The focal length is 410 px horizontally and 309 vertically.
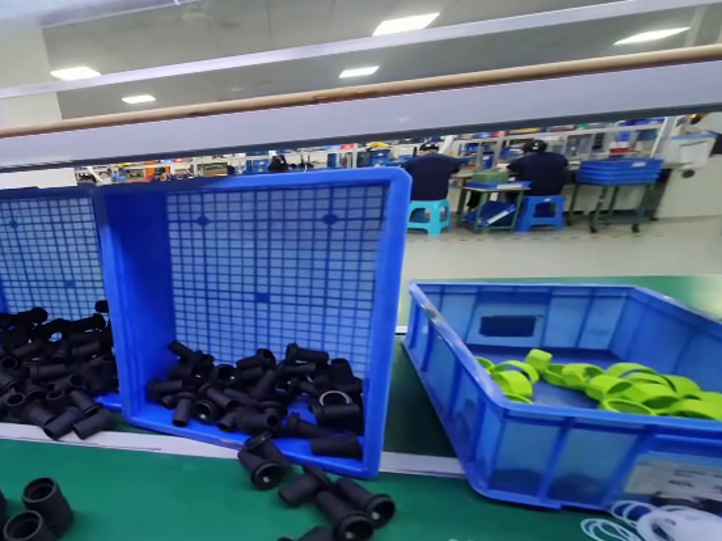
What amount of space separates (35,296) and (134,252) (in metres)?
0.360

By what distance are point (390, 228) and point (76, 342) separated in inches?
23.17

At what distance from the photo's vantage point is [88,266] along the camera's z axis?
64.6cm

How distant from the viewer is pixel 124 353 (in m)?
0.520

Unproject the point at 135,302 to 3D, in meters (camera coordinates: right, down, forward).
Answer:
(-0.301, 0.062, 0.530)

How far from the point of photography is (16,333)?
610 mm

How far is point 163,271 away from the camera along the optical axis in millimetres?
607

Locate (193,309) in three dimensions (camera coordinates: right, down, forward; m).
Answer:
(-0.263, 0.088, 0.661)

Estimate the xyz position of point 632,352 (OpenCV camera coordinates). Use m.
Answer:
(0.438, 0.198, 1.025)

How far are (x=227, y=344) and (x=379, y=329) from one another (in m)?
0.302

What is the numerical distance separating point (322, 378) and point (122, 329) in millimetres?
311

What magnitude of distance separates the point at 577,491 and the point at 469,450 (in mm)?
98

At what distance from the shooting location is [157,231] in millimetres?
555

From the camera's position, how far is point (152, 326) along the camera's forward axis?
1.918 ft

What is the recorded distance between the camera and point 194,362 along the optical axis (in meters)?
0.645

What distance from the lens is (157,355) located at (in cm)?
61.2

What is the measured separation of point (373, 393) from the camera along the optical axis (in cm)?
51.5
